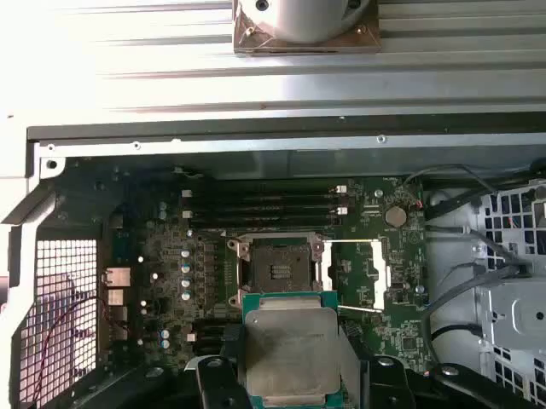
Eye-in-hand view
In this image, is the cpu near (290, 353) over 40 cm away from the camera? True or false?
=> False
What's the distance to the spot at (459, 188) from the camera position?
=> 34.8 cm
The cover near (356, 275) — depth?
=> 32.9 cm
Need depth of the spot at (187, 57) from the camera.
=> 37.7 cm
